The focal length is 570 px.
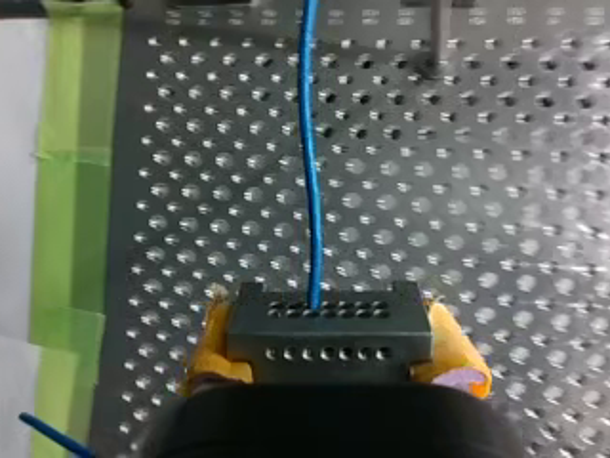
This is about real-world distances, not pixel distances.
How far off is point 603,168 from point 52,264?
0.332 metres

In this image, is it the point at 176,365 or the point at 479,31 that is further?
the point at 176,365

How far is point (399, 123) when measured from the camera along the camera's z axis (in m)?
0.328

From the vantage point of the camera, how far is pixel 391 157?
329mm

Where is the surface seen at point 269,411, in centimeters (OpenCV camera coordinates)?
(-0.5, 2.5, 8.0)

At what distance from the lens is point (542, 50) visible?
1.026 feet

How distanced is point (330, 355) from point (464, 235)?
0.221 meters

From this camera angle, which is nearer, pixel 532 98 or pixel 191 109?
pixel 532 98

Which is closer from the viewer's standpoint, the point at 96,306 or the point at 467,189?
the point at 467,189

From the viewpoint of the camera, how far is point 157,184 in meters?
0.358

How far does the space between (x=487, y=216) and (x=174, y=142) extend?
0.626ft

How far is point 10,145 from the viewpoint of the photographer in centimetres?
37.9

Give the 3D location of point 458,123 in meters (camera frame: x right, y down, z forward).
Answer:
(0.086, -0.059, 0.321)

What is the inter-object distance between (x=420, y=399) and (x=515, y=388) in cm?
26.1

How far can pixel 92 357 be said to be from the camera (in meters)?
0.365

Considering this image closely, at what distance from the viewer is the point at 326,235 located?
1.103ft

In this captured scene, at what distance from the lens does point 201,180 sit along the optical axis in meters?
0.352

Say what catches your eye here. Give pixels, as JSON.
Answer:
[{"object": "cable", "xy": [311, 172]}]
